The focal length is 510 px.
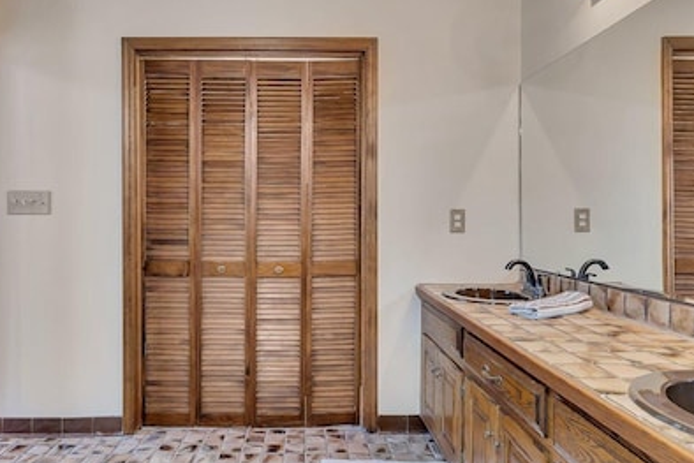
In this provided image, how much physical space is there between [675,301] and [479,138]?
1.29m

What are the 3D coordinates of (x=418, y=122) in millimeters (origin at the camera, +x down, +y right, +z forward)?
(-587, 371, 2718)

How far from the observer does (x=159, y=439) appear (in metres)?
2.60

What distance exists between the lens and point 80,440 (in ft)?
8.40

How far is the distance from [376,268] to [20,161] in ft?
6.43

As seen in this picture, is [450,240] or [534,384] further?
[450,240]

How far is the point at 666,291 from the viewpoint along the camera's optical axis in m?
1.78

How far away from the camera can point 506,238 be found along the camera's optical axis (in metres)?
2.79

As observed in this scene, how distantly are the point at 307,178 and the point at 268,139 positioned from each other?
0.97ft

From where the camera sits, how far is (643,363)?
1.39 metres

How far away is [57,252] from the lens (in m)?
2.57

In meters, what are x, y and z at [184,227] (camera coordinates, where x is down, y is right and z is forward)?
(-0.02, -0.89, 2.68)

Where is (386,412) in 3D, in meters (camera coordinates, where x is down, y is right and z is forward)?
(0.97, 0.20, 2.77)

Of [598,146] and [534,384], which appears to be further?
[598,146]

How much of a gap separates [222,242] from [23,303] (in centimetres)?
109

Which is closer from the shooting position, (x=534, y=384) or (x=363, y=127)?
(x=534, y=384)

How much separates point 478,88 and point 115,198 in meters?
2.01

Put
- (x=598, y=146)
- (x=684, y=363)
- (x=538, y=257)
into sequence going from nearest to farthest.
1. (x=684, y=363)
2. (x=598, y=146)
3. (x=538, y=257)

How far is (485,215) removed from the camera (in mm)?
2772

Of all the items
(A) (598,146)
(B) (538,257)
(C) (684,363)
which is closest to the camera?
(C) (684,363)

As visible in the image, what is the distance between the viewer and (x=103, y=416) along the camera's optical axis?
264cm

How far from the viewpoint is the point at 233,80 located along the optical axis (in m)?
2.66

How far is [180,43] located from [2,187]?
3.95 feet
